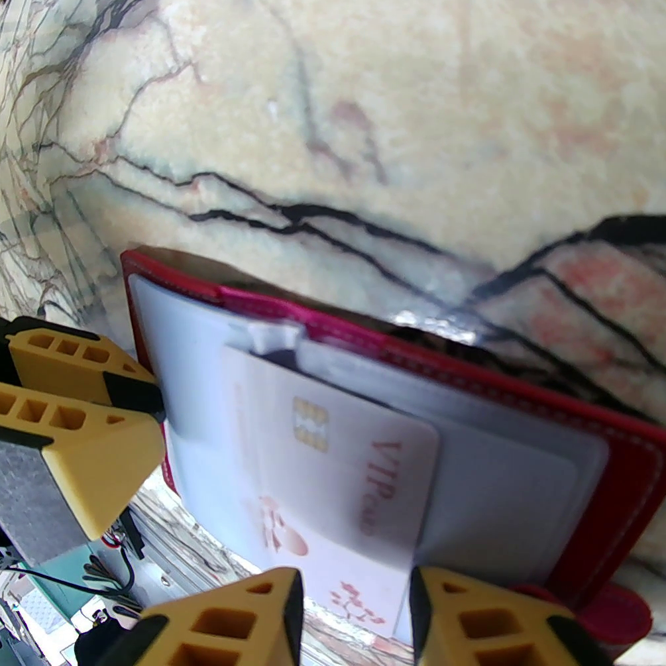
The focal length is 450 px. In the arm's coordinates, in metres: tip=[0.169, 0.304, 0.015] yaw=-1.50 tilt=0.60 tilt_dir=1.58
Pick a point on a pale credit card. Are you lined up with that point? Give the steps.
Pale credit card: at (348, 464)
Going straight down, the gripper lands at: (380, 540)
Offset right in the image ≈ -0.009 m
Offset up in the image ≈ 0.019 m
Image right, in the arm's axes = (cos(yaw), sin(yaw)) = (cos(-1.50), sin(-1.50)) = (0.071, -0.997)
Image up, in the arm's axes = (-sin(yaw), cos(yaw)) = (0.997, 0.071)
Move = offset right · image right + offset up · image up = -0.009 · (0.071, -0.997) + 0.019 · (0.997, 0.071) = (0.018, 0.010) m
New position = tip + move = (0.169, 0.304) + (0.018, 0.010) = (0.187, 0.314) m
Distance to move = √(0.018² + 0.010²) = 0.021 m
Lined up (within 0.02 m)? 0.021 ≥ 0.02, so no
